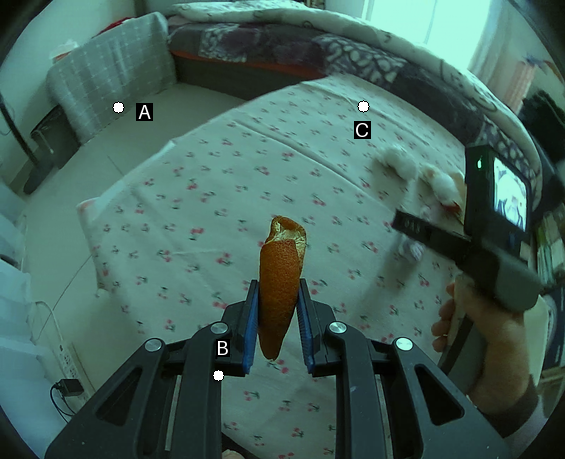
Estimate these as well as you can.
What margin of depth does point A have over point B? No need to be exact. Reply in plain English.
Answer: Seen from the camera, point A lies further off than point B by about 71 cm.
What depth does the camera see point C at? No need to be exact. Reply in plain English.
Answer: The distance between the camera and point C comes out to 35 cm.
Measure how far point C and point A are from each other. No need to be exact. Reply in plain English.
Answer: Point C and point A sit about 117 cm from each other.
